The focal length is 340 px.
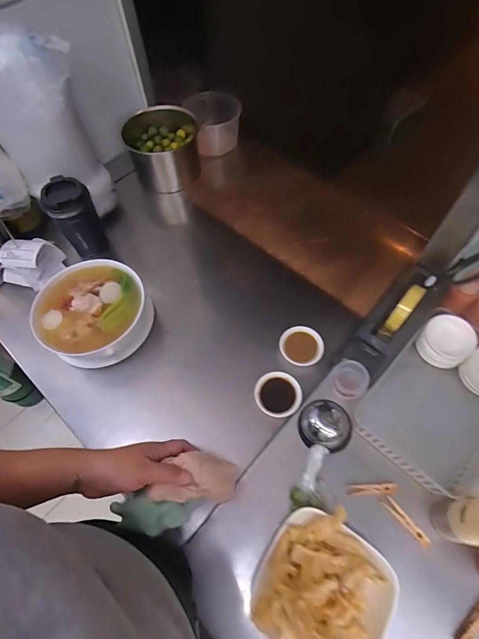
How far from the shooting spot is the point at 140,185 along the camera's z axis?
2.759 ft

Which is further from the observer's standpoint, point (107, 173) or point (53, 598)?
point (107, 173)

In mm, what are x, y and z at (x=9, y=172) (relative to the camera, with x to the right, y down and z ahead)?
(-428, -273, 634)

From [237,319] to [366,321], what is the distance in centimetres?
41.0

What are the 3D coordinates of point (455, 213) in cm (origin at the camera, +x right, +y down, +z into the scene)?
(30.7, -15.0, 48.5)

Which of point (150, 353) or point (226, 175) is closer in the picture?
point (226, 175)

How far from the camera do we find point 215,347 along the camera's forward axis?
3.342 feet

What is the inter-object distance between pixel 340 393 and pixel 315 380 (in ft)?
0.170

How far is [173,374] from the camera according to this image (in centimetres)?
105.7

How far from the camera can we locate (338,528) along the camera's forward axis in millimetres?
430

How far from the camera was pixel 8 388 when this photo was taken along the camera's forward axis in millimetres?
1099

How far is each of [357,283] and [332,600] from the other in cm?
51.0

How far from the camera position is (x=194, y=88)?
823 millimetres

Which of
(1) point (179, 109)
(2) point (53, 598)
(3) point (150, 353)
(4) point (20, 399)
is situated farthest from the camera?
(4) point (20, 399)

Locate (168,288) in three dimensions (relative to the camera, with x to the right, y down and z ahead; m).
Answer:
(-0.178, -0.078, 0.862)

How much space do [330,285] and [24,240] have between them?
2.026 feet

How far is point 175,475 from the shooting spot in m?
0.403

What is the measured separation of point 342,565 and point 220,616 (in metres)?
0.175

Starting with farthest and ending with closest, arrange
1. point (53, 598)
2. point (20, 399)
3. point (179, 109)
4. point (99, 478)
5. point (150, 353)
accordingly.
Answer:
point (20, 399) → point (150, 353) → point (179, 109) → point (99, 478) → point (53, 598)

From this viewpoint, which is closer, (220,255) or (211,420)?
(220,255)

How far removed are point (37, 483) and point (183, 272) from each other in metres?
0.546

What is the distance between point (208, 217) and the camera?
2.608 ft

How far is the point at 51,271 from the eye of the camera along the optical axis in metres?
0.683
